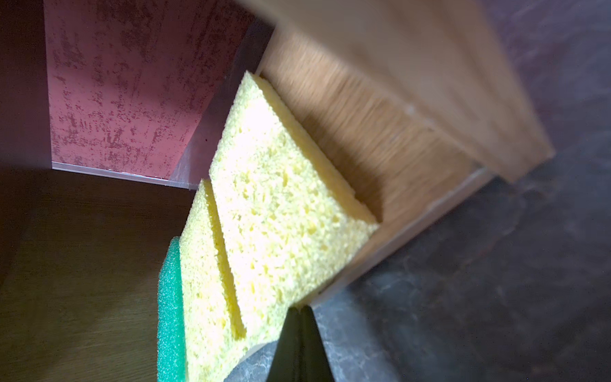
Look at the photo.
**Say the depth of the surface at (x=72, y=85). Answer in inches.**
12.8 in

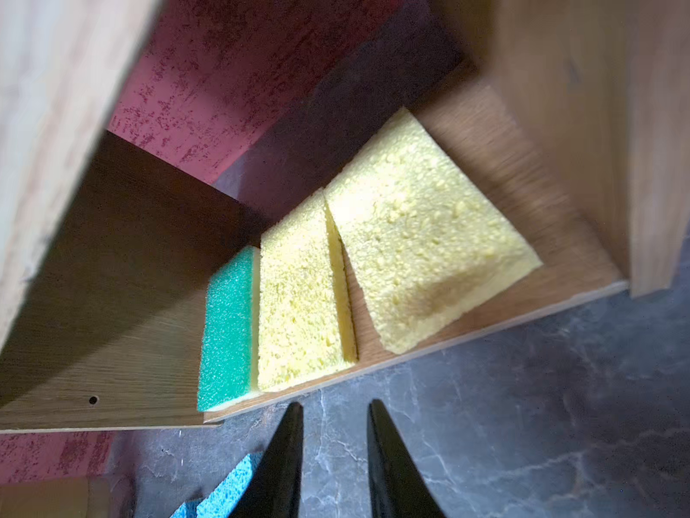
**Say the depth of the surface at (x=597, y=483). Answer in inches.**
4.5 in

